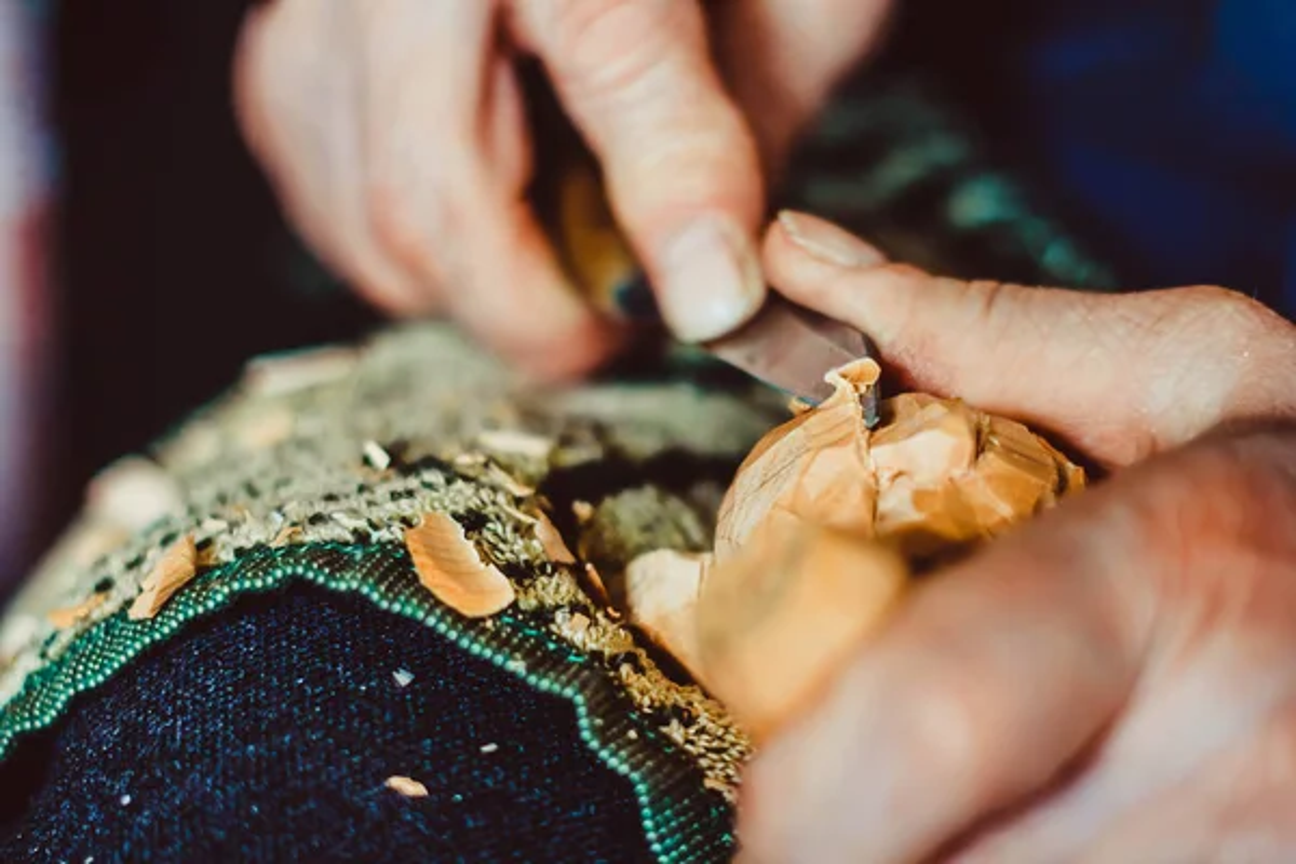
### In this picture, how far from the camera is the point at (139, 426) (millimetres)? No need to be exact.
330 millimeters

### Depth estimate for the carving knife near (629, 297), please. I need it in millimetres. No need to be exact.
271 millimeters

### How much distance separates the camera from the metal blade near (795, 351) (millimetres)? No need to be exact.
222 millimeters

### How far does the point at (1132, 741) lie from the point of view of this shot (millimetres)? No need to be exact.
160 millimeters

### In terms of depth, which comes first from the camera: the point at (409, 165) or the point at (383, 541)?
the point at (383, 541)

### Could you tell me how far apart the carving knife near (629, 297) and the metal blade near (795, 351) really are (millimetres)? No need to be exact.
54 millimeters

